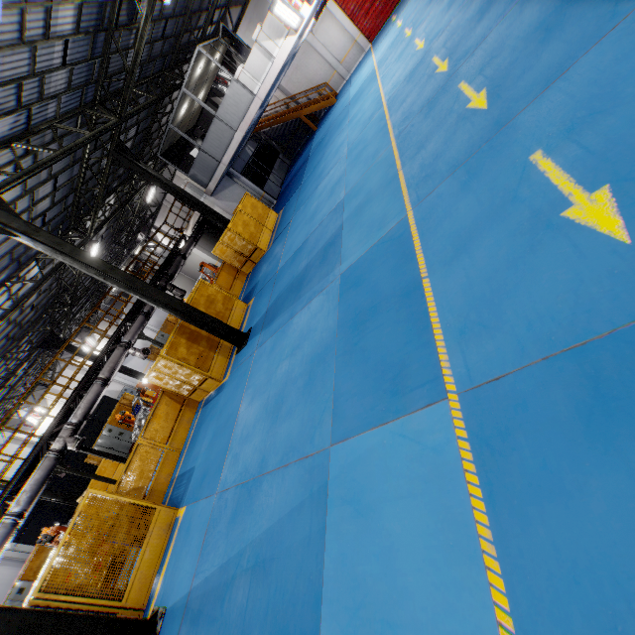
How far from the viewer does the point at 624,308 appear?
253 centimetres

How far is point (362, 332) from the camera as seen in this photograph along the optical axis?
5434 millimetres

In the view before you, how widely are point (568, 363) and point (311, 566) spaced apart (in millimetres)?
3620

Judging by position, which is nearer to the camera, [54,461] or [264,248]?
[54,461]

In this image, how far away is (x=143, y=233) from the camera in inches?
1415

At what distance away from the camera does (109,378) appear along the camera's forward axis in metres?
13.8

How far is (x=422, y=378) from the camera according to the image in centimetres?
387

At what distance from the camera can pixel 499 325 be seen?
11.0ft

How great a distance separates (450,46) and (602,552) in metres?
11.5

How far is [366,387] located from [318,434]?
45.3 inches

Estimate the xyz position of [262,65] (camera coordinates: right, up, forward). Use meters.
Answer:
(-2.54, 11.60, 14.64)

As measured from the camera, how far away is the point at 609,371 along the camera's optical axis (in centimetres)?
240

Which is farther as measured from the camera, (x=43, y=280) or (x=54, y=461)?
(x=43, y=280)

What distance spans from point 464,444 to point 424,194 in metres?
4.67

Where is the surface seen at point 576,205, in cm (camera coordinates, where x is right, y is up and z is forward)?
(270, 116, 330)

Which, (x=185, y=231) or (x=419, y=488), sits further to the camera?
(x=185, y=231)

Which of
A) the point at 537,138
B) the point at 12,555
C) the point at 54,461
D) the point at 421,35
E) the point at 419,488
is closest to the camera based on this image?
the point at 419,488

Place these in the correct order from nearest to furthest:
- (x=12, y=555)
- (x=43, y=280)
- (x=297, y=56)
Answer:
1. (x=43, y=280)
2. (x=297, y=56)
3. (x=12, y=555)

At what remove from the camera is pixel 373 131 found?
11.1 m

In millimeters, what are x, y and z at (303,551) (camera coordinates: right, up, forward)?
(-185, -3004, 4082)

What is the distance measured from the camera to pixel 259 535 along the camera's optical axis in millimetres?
5020

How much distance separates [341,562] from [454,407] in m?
2.14

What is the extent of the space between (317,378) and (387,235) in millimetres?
3171
